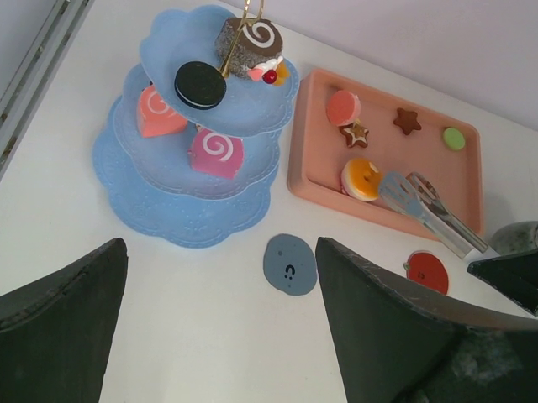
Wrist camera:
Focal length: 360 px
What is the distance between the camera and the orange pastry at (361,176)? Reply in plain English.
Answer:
The camera is 53.9 cm from the orange pastry at (361,176).
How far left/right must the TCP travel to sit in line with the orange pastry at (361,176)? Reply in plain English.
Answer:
Estimate: 20.5 cm right.
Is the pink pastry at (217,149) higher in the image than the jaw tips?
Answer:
Yes.
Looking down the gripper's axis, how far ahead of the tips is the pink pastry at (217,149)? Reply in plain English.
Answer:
Still 21.5 cm.
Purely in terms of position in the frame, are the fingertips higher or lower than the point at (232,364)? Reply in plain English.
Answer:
The fingertips are higher in the frame.
